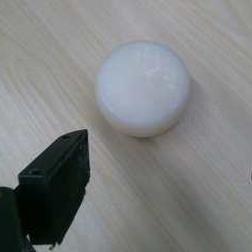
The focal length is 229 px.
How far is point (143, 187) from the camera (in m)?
0.17
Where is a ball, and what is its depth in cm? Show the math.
Location: (143, 88)
Opposite edges: (119, 130), (164, 47)
Span in the image = √((164 - 119)² + (130 - 47)²) = 94 px
Real span ≈ 6.5 cm
Depth = focal length × real span / span in the image = 229 × 6.5 / 94 = 15.8 cm
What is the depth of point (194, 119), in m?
0.18
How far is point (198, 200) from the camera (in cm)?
16.7
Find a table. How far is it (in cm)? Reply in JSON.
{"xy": [251, 63], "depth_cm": 19.3}
